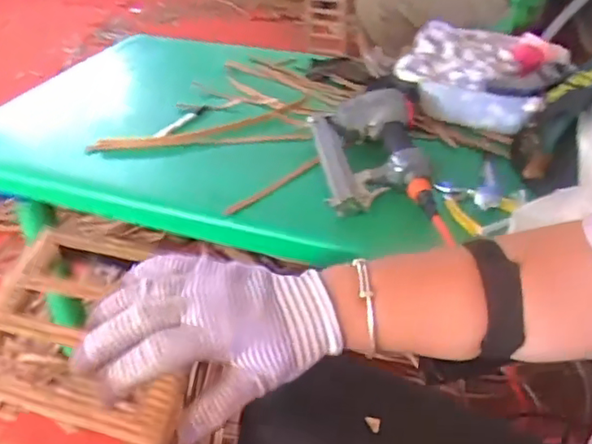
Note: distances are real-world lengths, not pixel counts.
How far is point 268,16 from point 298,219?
149.7 cm

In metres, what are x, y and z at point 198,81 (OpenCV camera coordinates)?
(-0.158, -0.228, 0.983)

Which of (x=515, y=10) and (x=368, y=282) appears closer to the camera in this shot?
(x=368, y=282)

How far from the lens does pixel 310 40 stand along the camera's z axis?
155.8 centimetres

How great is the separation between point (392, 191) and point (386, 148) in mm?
115

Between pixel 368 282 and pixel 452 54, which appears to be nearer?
pixel 368 282

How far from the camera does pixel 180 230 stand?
2.522 ft

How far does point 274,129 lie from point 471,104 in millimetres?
277

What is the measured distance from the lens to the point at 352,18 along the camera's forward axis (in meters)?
1.472

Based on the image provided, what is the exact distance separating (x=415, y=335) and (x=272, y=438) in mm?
168

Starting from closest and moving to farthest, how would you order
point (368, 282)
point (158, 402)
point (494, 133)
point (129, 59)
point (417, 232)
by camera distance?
point (158, 402)
point (368, 282)
point (417, 232)
point (494, 133)
point (129, 59)

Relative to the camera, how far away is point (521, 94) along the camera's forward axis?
2.448 feet

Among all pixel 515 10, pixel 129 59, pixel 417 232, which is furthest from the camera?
pixel 515 10

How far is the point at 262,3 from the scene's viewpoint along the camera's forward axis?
82.92 inches

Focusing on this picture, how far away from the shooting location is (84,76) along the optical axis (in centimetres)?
99.7

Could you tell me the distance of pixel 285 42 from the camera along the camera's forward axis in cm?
214.8

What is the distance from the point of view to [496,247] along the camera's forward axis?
15.73 inches

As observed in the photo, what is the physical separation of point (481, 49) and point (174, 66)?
19.22 inches

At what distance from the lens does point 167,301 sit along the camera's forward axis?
1.220 ft

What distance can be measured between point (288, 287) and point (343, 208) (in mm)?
311

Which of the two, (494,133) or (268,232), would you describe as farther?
(494,133)

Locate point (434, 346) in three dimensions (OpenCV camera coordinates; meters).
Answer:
(0.092, 0.083, 0.400)

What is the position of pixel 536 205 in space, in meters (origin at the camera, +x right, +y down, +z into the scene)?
(0.251, -0.017, 0.630)
